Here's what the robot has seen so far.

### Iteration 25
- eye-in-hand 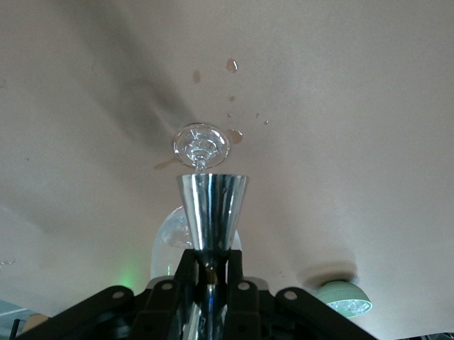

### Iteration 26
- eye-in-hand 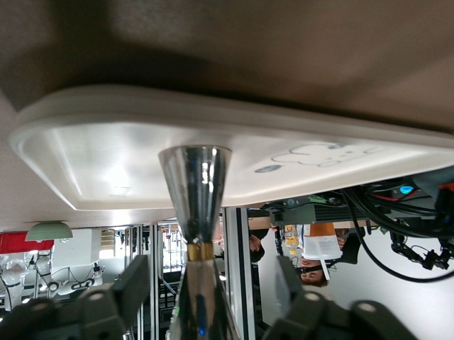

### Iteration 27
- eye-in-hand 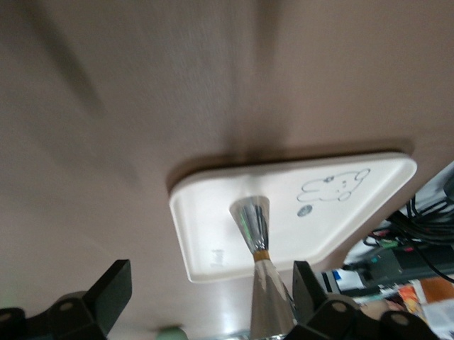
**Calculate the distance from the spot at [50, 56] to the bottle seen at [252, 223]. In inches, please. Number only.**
7.6

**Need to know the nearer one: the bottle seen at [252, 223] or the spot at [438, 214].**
bottle seen at [252, 223]

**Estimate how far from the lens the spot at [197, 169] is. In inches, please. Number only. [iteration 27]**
8.3

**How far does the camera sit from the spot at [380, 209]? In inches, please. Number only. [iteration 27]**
13.8

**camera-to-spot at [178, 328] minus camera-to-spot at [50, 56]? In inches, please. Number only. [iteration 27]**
34.8

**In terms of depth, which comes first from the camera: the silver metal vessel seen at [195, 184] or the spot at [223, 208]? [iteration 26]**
silver metal vessel seen at [195, 184]

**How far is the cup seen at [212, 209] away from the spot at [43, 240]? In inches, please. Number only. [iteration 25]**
18.2

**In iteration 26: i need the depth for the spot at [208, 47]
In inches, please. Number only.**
2.6

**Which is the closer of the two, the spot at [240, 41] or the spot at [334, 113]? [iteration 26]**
spot at [240, 41]

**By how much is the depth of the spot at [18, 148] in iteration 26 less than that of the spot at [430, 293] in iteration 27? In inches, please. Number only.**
25.4

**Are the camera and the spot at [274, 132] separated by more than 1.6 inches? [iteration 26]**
Yep.

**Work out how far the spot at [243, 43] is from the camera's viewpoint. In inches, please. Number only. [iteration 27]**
5.2

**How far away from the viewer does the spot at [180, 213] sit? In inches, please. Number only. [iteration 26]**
5.7

